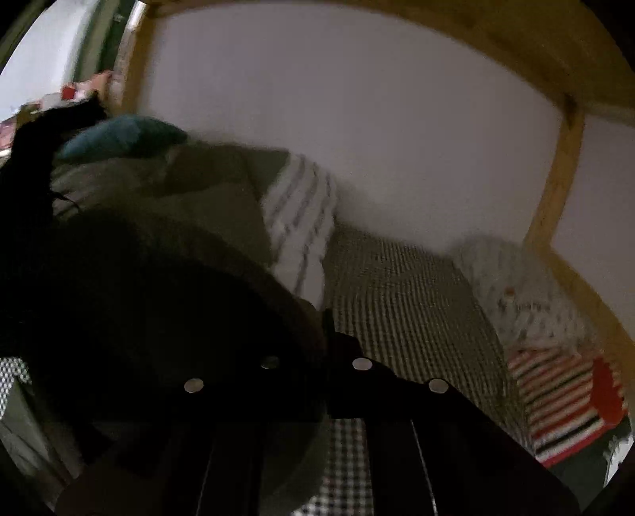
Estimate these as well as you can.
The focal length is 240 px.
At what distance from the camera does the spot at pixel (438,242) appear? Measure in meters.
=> ~0.860 meters
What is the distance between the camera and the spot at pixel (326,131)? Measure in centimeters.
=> ~73.5 centimeters
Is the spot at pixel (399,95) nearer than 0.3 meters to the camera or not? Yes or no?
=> no
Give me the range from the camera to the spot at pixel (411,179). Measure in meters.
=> ~0.773 meters
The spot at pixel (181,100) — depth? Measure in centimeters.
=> ~70.5 centimeters
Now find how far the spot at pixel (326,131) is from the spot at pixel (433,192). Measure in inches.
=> ~17.0 inches
